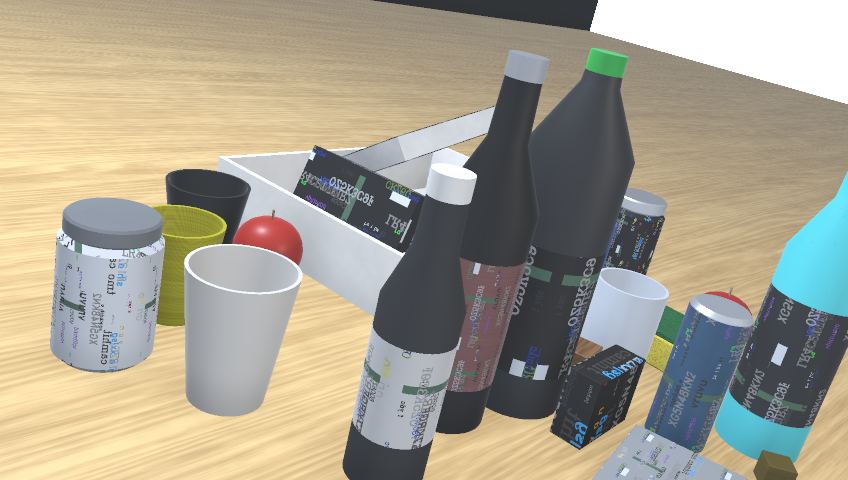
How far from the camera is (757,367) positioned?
0.708 metres

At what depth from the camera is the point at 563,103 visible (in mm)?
640

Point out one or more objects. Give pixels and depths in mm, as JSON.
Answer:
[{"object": "box", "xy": [596, 395], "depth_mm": 654}, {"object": "mug", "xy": [625, 311], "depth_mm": 785}]

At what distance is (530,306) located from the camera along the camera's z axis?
662mm

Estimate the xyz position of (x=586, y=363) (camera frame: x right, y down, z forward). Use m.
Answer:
(0.136, 0.104, 0.678)

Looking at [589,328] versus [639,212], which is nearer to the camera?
[589,328]

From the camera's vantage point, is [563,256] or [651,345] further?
[651,345]

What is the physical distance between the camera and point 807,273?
0.669 meters

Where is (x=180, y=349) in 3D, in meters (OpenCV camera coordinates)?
(-0.206, 0.093, 0.683)

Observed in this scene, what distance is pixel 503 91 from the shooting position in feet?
1.922

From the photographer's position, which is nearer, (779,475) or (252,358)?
(252,358)

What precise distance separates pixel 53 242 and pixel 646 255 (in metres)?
0.663

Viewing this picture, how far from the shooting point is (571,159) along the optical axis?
24.38 inches

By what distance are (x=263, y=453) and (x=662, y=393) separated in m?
0.343

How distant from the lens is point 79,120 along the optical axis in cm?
121.5

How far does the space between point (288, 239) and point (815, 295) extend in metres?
0.484

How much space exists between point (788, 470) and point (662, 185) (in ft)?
3.458

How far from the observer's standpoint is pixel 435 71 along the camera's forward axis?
2.429 meters
